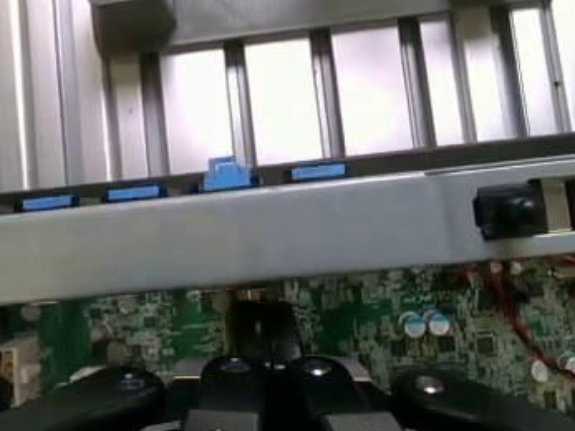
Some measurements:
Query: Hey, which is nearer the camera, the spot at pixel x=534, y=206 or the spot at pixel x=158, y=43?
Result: spot at pixel x=534, y=206
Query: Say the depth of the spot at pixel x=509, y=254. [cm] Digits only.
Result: 12.3
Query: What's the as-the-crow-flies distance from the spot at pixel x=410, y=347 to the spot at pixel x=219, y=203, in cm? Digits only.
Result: 17.2
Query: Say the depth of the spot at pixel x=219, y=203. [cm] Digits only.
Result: 12.0
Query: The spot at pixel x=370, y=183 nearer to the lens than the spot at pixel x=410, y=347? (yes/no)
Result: yes
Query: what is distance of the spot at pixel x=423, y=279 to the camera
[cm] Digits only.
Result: 27.2
